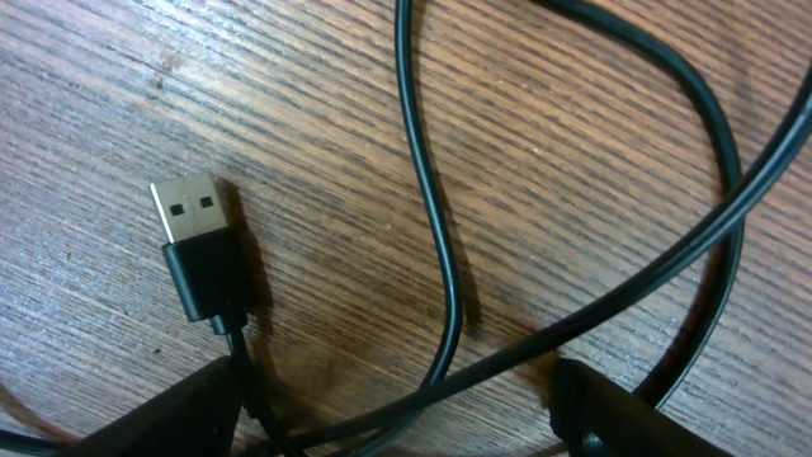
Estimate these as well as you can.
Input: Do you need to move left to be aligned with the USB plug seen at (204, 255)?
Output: yes
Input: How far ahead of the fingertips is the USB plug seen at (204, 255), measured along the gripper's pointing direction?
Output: Along the tool axis, the USB plug seen at (204, 255) sits beyond the tool tip by 6 mm.
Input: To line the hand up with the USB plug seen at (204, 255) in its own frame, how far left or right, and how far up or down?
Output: The in-plane displacement from the gripper axis to the USB plug seen at (204, 255) amounts to 43 mm left and 29 mm up.
